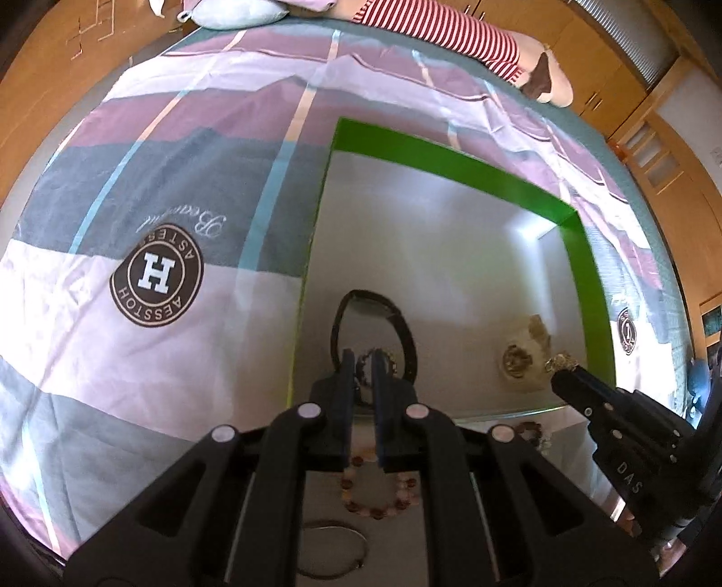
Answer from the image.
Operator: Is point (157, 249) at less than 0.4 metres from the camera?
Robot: yes
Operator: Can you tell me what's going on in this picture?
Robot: A black robotic gripper is positioned over a bed with a striped, checked cover, where bracelets and other small accessories lie in and around an open box, while someone in red and white stripes lies at the far side.
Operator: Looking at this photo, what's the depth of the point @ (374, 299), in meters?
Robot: 0.179 metres
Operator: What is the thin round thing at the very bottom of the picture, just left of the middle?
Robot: It looks like a thin metal bangle.
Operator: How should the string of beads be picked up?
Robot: Pinch it gently and lift it slowly so the string doesn't snap.
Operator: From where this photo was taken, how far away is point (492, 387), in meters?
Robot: 0.211 metres
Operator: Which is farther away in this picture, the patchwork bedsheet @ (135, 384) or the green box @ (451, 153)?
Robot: the green box
